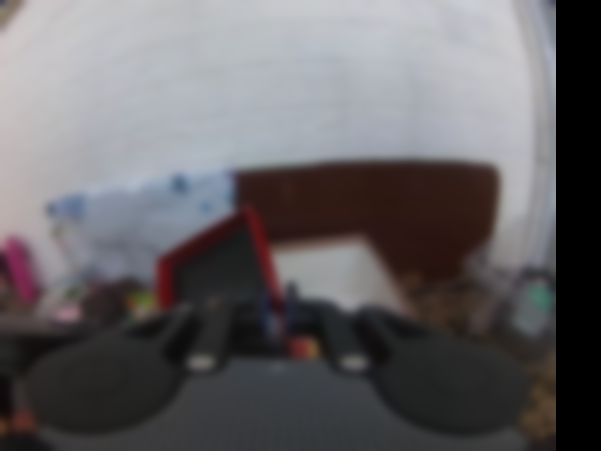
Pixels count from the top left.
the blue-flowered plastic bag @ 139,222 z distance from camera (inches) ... 16.3
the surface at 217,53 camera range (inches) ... 13.4
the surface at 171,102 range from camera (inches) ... 14.5
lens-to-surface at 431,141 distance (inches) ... 15.0
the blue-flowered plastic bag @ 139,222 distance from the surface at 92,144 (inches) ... 7.6
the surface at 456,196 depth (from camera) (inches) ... 14.4
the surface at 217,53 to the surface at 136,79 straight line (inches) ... 6.0
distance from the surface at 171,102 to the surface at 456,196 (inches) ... 19.9
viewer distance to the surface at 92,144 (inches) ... 15.3
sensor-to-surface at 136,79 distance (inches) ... 13.7
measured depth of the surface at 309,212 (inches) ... 15.5
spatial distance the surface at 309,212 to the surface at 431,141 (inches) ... 10.0
